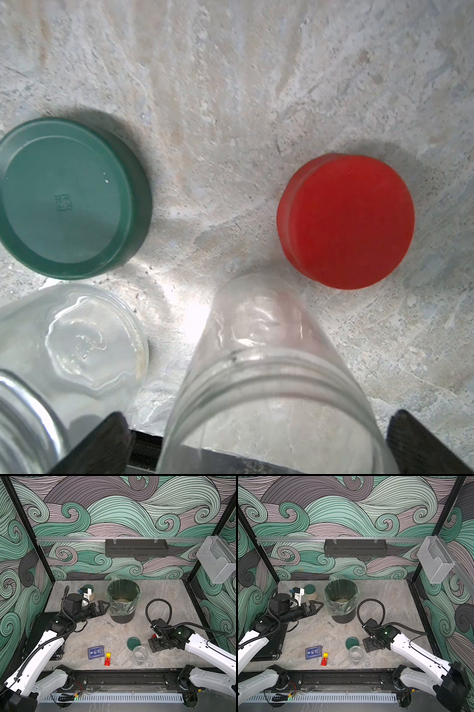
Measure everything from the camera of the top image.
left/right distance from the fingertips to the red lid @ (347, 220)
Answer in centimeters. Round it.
5 centimeters right

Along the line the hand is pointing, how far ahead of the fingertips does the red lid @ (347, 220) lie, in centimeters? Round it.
~8 centimeters

